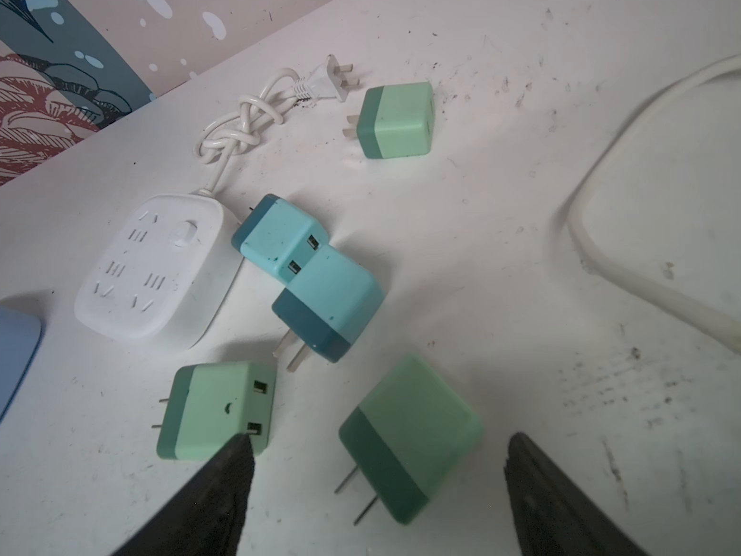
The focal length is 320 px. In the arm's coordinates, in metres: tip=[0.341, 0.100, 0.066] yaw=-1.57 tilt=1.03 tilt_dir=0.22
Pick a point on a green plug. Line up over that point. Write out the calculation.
Green plug: at (410, 440)
Spot straight below the gripper: (405, 451)
Gap right in the image ≈ 0.002 m
Gap up in the image ≈ 0.003 m
Image right, in the arm's axes = (cos(yaw), sin(yaw)) = (cos(-1.57), sin(-1.57)) = (0.001, -1.000)
Image up, in the arm's axes = (-sin(yaw), cos(yaw)) = (1.000, 0.001)
Move = gap right · image right + gap up · image up = 0.002 · (0.001, -1.000) + 0.003 · (1.000, 0.001) = (0.003, -0.002) m
New position = tip + move = (0.341, 0.100) + (0.003, -0.002) = (0.344, 0.098) m
Distance to move = √(0.003² + (-0.002)²) = 0.004 m
Lined up to begin with (within 0.02 m)? 0.004 < 0.02, so yes
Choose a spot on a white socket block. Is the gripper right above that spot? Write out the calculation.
White socket block: at (151, 267)
Spot straight below the gripper: (405, 451)
Gap right in the image ≈ -0.158 m
Gap up in the image ≈ 0.097 m
Image right, in the arm's axes = (cos(yaw), sin(yaw)) = (cos(-1.57), sin(-1.57)) = (0.001, -1.000)
Image up, in the arm's axes = (-sin(yaw), cos(yaw)) = (1.000, 0.001)
Move = gap right · image right + gap up · image up = -0.158 · (0.001, -1.000) + 0.097 · (1.000, 0.001) = (0.097, 0.158) m
New position = tip + move = (0.341, 0.100) + (0.097, 0.158) = (0.438, 0.258) m
Distance to move = √(0.097² + 0.158²) = 0.185 m
Lined up (within 0.02 m)? 0.185 ≥ 0.02, so no
